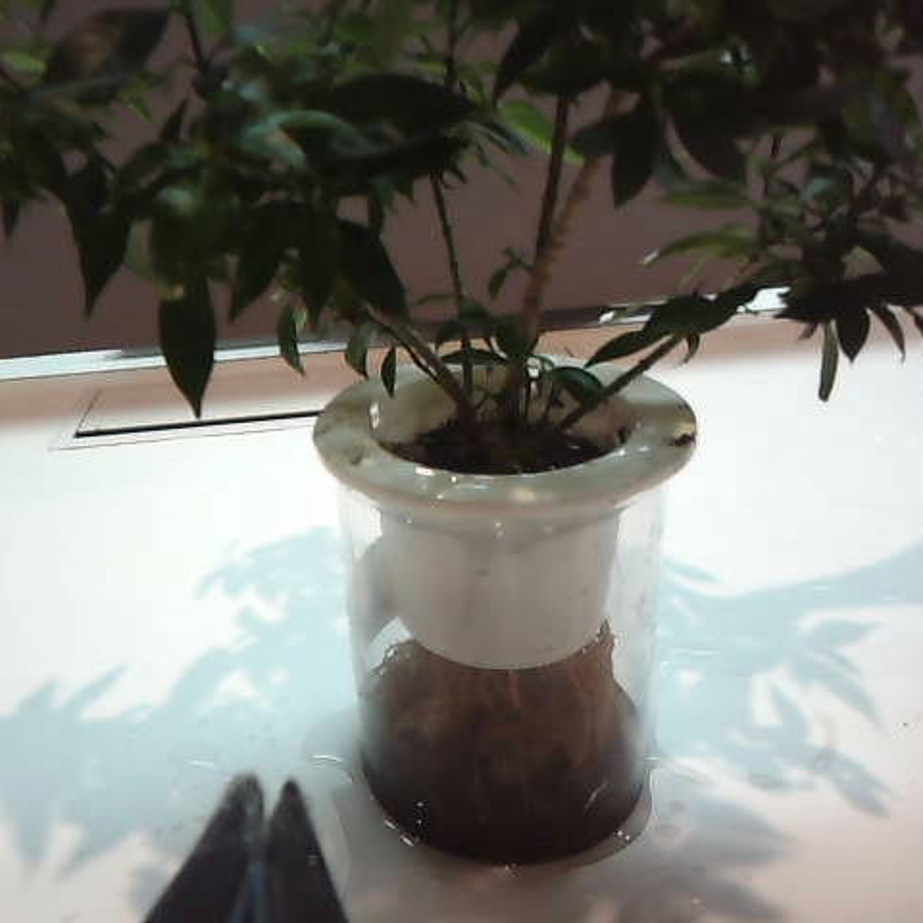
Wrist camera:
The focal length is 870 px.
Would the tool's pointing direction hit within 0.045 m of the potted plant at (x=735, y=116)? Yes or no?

no

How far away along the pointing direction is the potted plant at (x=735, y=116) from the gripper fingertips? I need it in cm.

Roughly 13.4 cm.

